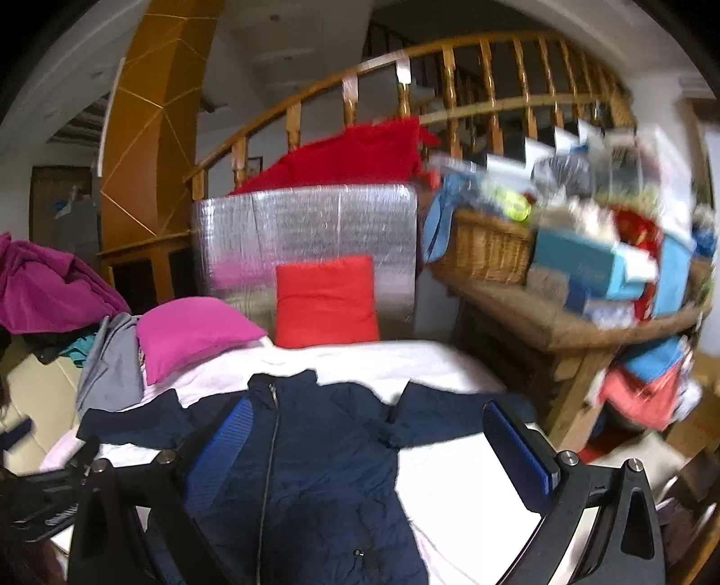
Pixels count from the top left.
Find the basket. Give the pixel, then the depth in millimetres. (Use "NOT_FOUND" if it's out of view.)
[490, 248], 773 mm

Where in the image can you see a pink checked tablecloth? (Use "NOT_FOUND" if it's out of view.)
NOT_FOUND

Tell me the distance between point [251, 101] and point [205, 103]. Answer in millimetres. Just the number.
723

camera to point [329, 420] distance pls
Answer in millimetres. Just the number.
584

